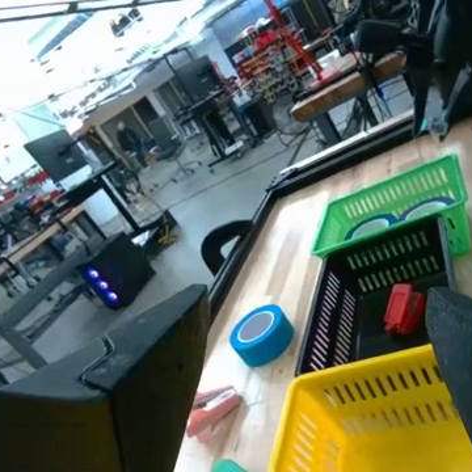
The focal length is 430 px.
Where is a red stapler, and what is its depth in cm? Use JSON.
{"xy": [404, 306], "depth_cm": 33.9}
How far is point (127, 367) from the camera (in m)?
0.065
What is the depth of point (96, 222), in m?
3.773
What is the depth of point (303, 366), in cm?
29.1
